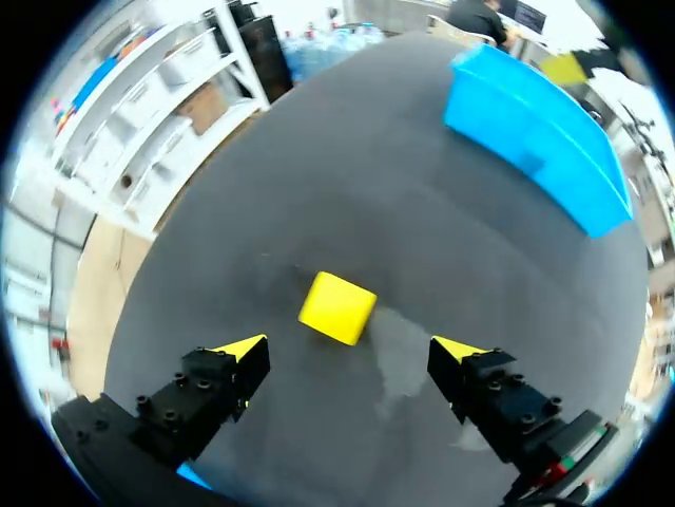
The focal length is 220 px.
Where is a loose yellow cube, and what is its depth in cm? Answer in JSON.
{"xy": [338, 306], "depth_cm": 11.5}
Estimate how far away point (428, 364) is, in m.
0.104
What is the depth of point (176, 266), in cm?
16.2
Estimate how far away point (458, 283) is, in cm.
14.2
